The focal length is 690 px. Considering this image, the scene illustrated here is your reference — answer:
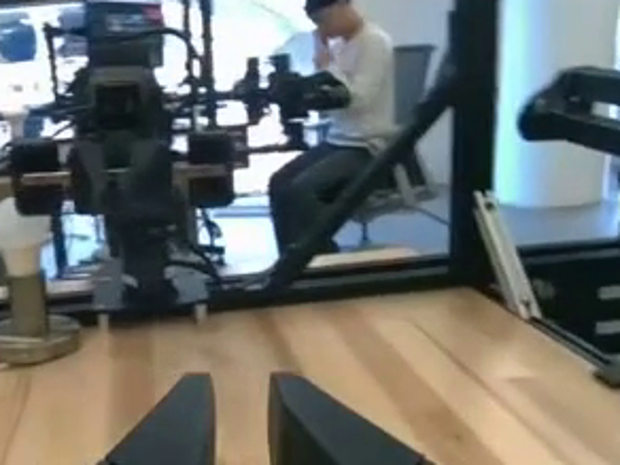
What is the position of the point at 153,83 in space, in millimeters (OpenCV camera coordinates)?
(-133, -126, 580)

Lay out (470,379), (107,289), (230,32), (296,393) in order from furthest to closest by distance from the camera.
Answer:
(230,32)
(107,289)
(470,379)
(296,393)

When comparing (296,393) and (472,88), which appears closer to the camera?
(296,393)

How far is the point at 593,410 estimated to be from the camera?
1.782 feet

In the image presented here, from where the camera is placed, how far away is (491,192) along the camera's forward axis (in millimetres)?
811

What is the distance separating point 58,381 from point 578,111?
2.260 ft

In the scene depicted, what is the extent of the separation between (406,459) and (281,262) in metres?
0.712

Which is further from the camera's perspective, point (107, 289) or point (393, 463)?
point (107, 289)

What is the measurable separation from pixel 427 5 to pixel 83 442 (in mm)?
4328

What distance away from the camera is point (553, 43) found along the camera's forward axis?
170.00 inches

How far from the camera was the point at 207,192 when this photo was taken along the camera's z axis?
0.590m

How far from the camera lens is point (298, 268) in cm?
78.8

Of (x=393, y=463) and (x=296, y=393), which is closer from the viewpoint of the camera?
(x=393, y=463)

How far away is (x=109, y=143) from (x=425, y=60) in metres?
2.905

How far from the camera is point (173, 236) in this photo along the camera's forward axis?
2.463 ft

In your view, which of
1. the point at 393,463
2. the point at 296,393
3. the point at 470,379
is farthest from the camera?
the point at 470,379

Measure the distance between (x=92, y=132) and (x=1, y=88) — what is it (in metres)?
4.291

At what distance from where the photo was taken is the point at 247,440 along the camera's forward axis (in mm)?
497

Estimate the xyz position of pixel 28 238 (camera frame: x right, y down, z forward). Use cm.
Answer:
(-27.5, 0.5, 64.1)

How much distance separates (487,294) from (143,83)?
1.485 ft

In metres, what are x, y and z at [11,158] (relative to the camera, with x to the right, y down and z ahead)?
(-0.254, -0.065, 0.559)

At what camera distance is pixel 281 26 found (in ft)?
15.505

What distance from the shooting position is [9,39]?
14.229 feet
